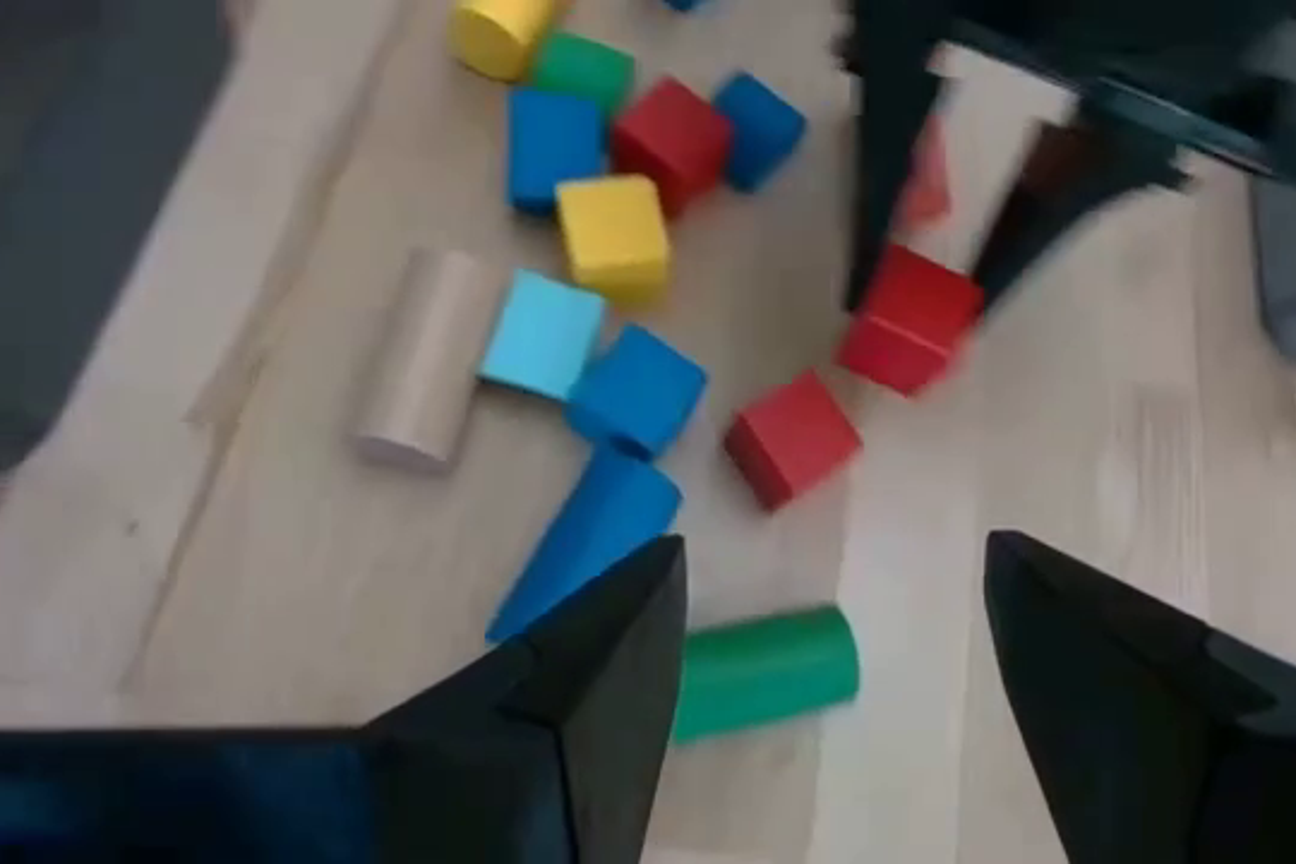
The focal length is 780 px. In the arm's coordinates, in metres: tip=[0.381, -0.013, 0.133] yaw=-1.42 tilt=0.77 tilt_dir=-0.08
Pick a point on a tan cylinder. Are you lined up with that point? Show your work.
Tan cylinder: at (430, 358)
Where the gripper would land if it went straight down: (712, 655)
Offset right in the picture ≈ -0.083 m
Offset up in the picture ≈ 0.078 m
Picture right, in the arm's axes = (cos(yaw), sin(yaw)) = (cos(-1.42), sin(-1.42)) = (0.150, -0.989)
Picture up, in the arm's axes = (-sin(yaw), cos(yaw)) = (0.989, 0.150)
Move = offset right * picture right + offset up * picture up = -0.083 * (0.150, -0.989) + 0.078 * (0.989, 0.150) = (0.065, 0.094) m
Goal = tip + move = (0.381, -0.013) + (0.065, 0.094) = (0.446, 0.081) m
Distance to move = sqrt(0.065^2 + 0.094^2) = 0.114 m
Lined up (within 0.02 m)? 0.114 >= 0.02, so no
